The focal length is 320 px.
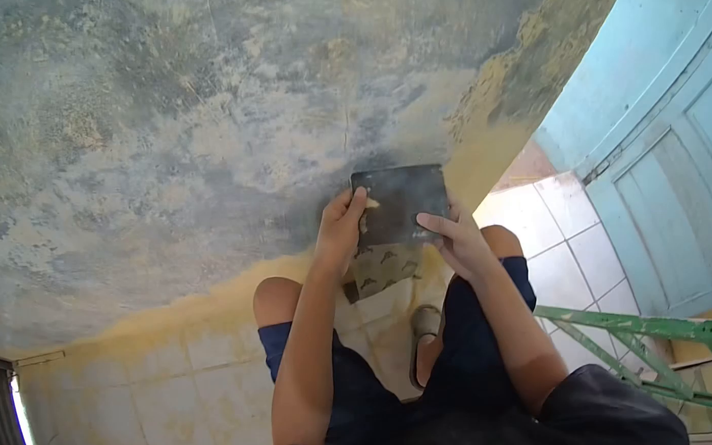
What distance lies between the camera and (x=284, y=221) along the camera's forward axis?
57.7 cm

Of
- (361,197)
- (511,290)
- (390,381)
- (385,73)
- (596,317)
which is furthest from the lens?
(390,381)

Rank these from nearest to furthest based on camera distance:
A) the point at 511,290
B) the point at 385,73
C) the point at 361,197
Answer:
1. the point at 385,73
2. the point at 511,290
3. the point at 361,197

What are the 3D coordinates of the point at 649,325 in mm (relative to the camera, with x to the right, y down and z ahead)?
(539, 196, 366)

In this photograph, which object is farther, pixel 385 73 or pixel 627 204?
pixel 627 204

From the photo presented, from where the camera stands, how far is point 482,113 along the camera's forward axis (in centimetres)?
46.5

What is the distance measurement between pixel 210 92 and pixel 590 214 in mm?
1548

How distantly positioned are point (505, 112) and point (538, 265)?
32.05 inches

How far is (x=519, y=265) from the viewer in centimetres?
48.1

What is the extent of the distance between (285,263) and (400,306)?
40.6 centimetres

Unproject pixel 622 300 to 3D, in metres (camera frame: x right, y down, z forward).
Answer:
(1.173, 0.351, 0.986)

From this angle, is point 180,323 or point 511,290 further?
point 180,323

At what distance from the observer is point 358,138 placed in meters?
0.437

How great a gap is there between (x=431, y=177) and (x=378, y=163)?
9.8 centimetres

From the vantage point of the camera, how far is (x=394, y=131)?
1.474ft

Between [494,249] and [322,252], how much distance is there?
11.14 inches

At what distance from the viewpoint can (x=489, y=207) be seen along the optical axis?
1185mm

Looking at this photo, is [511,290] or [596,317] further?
[596,317]

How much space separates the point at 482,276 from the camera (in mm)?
409

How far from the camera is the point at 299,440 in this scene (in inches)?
13.01

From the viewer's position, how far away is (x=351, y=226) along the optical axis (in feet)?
1.420

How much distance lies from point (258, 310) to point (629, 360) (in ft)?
4.882

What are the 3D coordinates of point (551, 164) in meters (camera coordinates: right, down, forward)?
(1.133, -0.344, 1.560)
